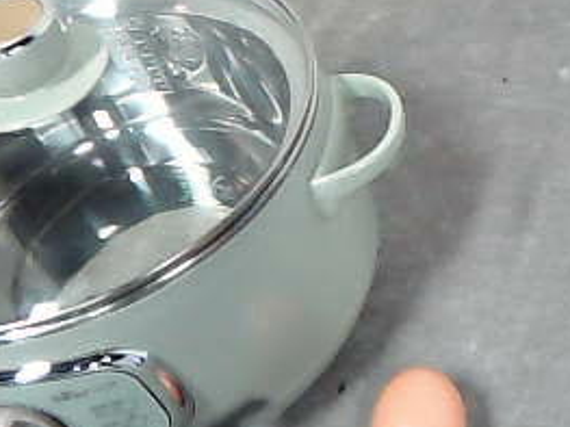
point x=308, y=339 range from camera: 450 millimetres
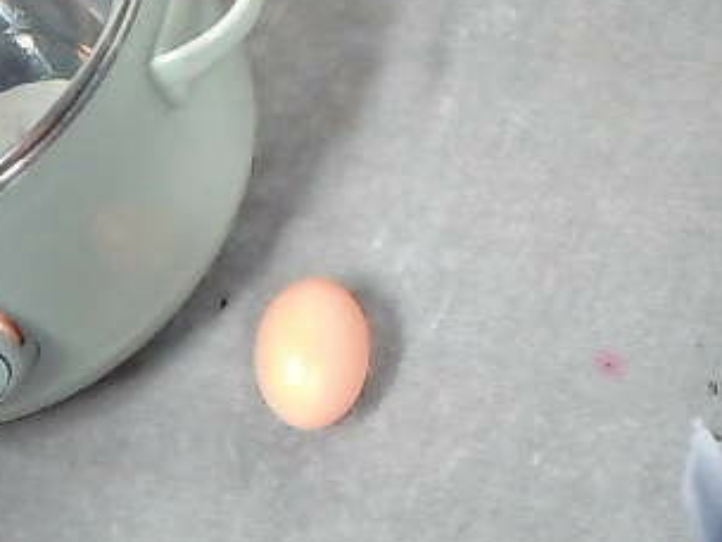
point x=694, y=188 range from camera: 421 millimetres
